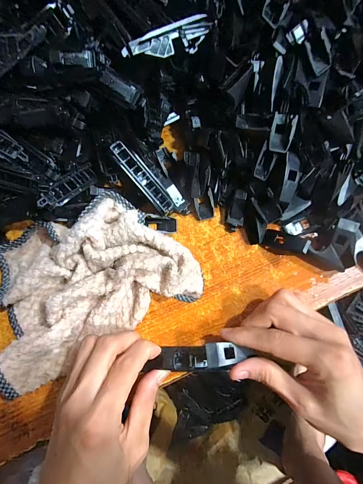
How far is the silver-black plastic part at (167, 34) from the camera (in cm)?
20.4
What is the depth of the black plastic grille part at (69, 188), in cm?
23.6
